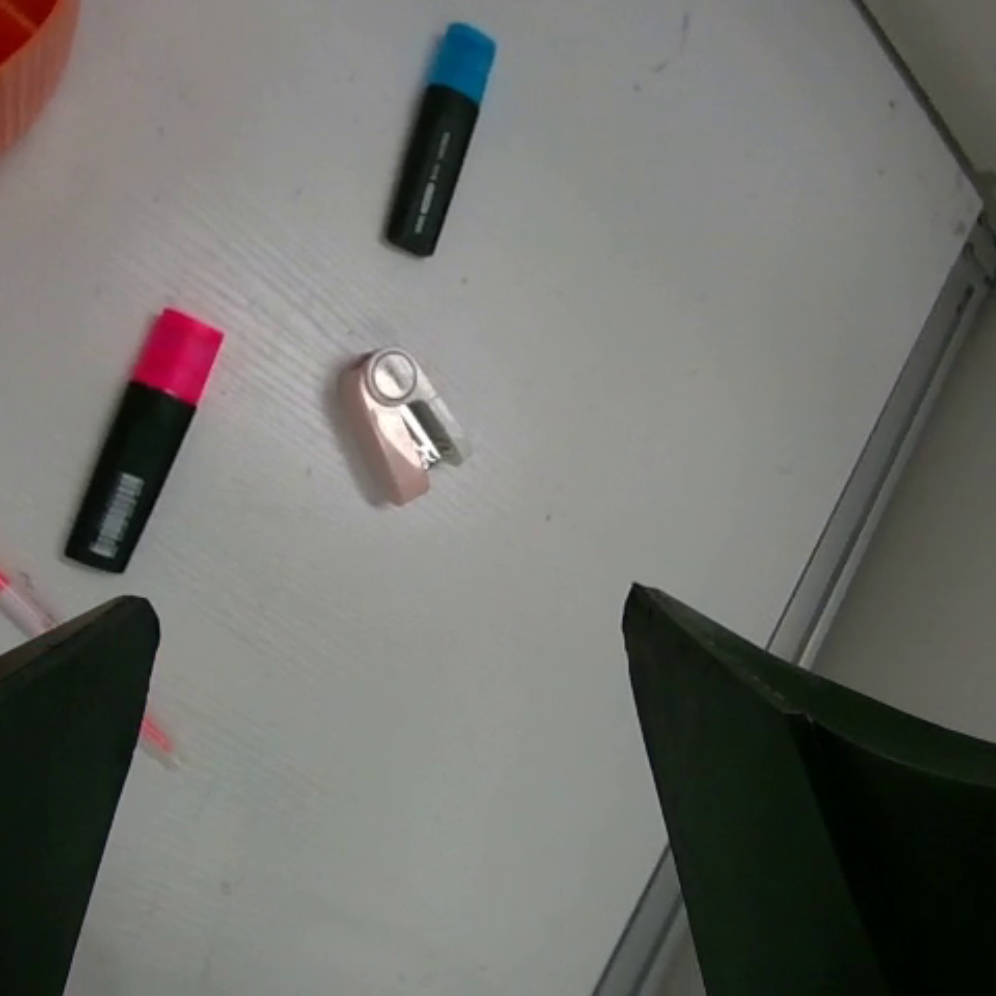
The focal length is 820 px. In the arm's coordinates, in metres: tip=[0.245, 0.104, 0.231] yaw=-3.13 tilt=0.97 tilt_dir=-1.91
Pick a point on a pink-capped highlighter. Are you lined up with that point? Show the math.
Pink-capped highlighter: at (179, 351)
Going straight down, the gripper lands at: (177, 557)
Error right in the image: about -0.003 m
Error up in the image: about 0.081 m
Image right, in the arm's axes = (cos(yaw), sin(yaw)) = (cos(-3.13), sin(-3.13)) = (-1.000, -0.012)
Image up, in the arm's axes = (-sin(yaw), cos(yaw)) = (0.012, -1.000)
Move = error right * image right + error up * image up = -0.003 * (-1.000, -0.012) + 0.081 * (0.012, -1.000) = (0.004, -0.081) m
Goal = tip + move = (0.245, 0.104) + (0.004, -0.081) = (0.249, 0.023) m
Distance to move = sqrt(0.004^2 + (-0.081)^2) = 0.081 m
Lined up (within 0.02 m)? 0.081 >= 0.02, so no
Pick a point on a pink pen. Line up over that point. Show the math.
Pink pen: at (9, 592)
Going straight down, the gripper lands at: (177, 557)
Error right in the image: about -0.063 m
Error up in the image: about -0.011 m
Image right, in the arm's axes = (cos(yaw), sin(yaw)) = (cos(-3.13), sin(-3.13)) = (-1.000, -0.012)
Image up, in the arm's axes = (-sin(yaw), cos(yaw)) = (0.012, -1.000)
Move = error right * image right + error up * image up = -0.063 * (-1.000, -0.012) + (-0.011) * (0.012, -1.000) = (0.063, 0.012) m
Goal = tip + move = (0.245, 0.104) + (0.063, 0.012) = (0.308, 0.116) m
Distance to move = sqrt(0.063^2 + 0.012^2) = 0.064 m
Lined up before the move (within 0.02 m)? 0.064 >= 0.02, so no
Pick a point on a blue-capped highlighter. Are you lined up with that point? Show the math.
Blue-capped highlighter: at (447, 115)
Going straight down, the gripper lands at: (177, 557)
Error right in the image: about 0.113 m
Error up in the image: about 0.196 m
Image right, in the arm's axes = (cos(yaw), sin(yaw)) = (cos(-3.13), sin(-3.13)) = (-1.000, -0.012)
Image up, in the arm's axes = (-sin(yaw), cos(yaw)) = (0.012, -1.000)
Move = error right * image right + error up * image up = 0.113 * (-1.000, -0.012) + 0.196 * (0.012, -1.000) = (-0.111, -0.197) m
Goal = tip + move = (0.245, 0.104) + (-0.111, -0.197) = (0.134, -0.093) m
Distance to move = sqrt((-0.111)^2 + (-0.197)^2) = 0.226 m
Lined up (within 0.02 m)? 0.226 >= 0.02, so no
